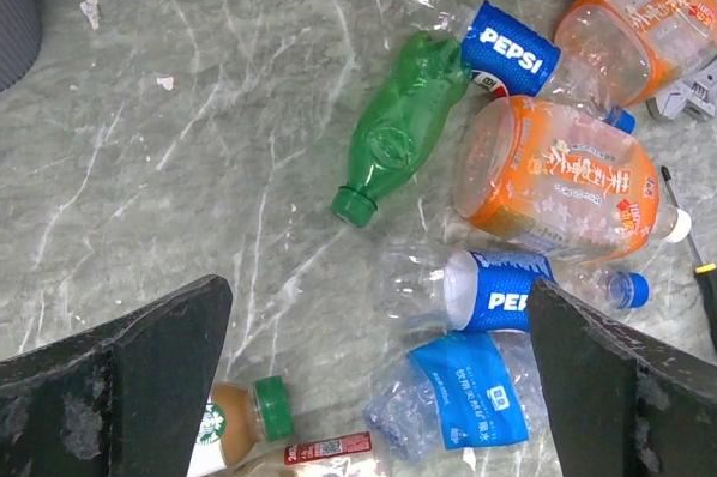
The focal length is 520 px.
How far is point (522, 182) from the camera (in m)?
0.375
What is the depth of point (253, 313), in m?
0.374
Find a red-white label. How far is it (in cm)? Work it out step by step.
Position in the image: (355, 444)
Edge pixels: (284, 456), (370, 441)
Size in the image = sqrt((370 - 284)**2 + (456 - 441)**2) = 87 px
Physical size ~ 5.4 cm
Distance = focal length * physical size / size in the image = 520 * 5.4 / 87 = 32.3 cm
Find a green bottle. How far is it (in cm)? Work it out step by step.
Position in the image: (401, 124)
Edge pixels: (346, 221), (451, 37)
Size in the image = sqrt((451 - 346)**2 + (221 - 37)**2) = 212 px
Physical size ~ 16.1 cm
Distance = focal length * physical size / size in the image = 520 * 16.1 / 212 = 39.5 cm
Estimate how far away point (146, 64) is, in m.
0.390
